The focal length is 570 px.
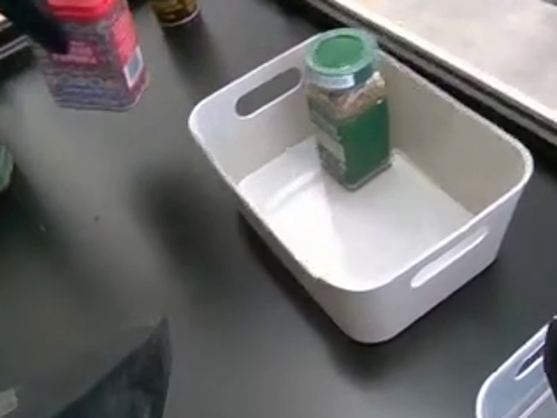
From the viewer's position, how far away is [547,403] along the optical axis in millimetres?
305

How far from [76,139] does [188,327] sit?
247mm

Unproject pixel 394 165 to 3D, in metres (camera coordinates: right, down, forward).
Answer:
(0.089, -0.032, 0.432)

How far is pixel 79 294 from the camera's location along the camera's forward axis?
1.395ft

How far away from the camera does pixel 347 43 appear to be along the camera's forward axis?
36.3 cm

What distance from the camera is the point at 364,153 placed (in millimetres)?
403

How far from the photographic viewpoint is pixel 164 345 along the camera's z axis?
0.343 ft

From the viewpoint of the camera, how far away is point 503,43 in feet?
6.403

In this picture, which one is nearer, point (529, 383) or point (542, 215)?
point (529, 383)

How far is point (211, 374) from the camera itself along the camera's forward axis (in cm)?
36.1

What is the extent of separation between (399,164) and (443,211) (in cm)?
5.6

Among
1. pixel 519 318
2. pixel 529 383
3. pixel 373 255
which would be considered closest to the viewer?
pixel 529 383

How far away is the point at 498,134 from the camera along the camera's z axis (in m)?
0.331

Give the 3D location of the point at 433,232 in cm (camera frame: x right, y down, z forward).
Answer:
(10.6, 1.7, 38.5)

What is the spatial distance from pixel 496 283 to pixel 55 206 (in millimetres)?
357

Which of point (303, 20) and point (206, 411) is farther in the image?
point (303, 20)

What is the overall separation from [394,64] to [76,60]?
0.224 meters

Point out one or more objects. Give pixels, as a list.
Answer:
- clear bin (538, 406)
